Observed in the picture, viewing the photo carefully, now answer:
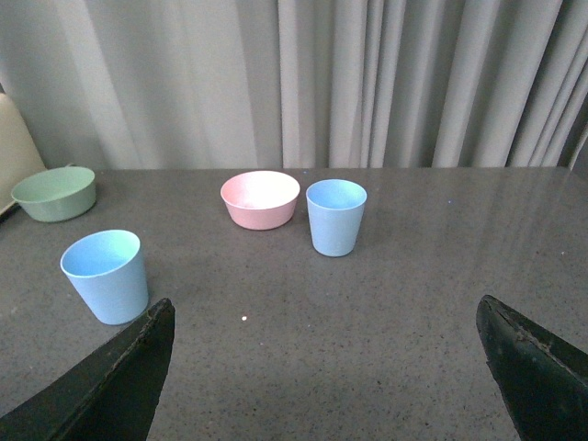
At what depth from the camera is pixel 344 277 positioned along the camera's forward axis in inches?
18.00

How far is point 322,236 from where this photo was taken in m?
0.472

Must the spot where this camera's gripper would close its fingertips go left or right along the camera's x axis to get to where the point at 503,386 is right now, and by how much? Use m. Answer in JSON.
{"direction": "right", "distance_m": 0.043}

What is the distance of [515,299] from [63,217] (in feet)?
2.120

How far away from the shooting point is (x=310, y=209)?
0.463 m

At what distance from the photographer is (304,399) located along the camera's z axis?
1.061 feet

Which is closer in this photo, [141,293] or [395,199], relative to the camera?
[141,293]

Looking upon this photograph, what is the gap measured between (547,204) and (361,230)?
330 mm

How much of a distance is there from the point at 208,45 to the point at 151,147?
23.1 cm

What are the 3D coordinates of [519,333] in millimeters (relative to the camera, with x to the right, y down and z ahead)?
(51, 25, 82)

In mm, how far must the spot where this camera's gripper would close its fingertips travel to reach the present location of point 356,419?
256

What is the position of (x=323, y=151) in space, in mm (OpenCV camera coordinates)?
(59, -147, 729)

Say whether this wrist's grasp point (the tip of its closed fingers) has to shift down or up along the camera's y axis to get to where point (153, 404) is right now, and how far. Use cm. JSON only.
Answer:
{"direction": "down", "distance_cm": 2.1}

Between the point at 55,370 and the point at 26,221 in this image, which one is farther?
the point at 26,221

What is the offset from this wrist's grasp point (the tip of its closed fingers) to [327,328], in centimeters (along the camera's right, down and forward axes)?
(2.8, 8.8, 28.9)

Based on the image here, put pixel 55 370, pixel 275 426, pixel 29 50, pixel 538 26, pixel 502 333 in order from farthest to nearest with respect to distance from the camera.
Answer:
pixel 29 50 → pixel 538 26 → pixel 55 370 → pixel 275 426 → pixel 502 333

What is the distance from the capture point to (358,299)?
42.5 cm

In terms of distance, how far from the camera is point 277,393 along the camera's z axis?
0.328 m

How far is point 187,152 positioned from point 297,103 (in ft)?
0.826

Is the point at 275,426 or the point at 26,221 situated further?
the point at 26,221

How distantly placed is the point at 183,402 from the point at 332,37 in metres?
0.567

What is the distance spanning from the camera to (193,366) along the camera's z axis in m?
0.353

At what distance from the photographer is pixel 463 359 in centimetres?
35.5

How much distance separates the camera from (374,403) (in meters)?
0.319

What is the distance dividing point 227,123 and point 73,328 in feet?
1.432

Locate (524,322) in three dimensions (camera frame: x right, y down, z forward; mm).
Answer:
(54, 23, 85)

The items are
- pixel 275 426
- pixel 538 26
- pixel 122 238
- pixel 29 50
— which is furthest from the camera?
pixel 29 50
